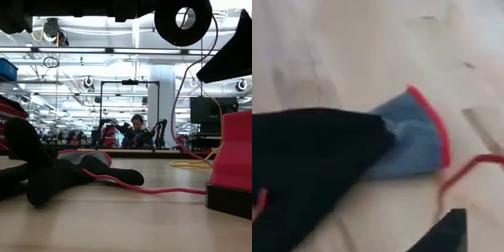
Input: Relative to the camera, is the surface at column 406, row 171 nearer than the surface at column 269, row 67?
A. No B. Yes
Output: B
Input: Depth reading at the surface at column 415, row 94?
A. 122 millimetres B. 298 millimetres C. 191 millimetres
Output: B
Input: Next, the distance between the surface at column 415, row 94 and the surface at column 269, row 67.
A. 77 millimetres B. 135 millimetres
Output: B
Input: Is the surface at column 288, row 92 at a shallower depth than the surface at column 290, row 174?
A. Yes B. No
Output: B
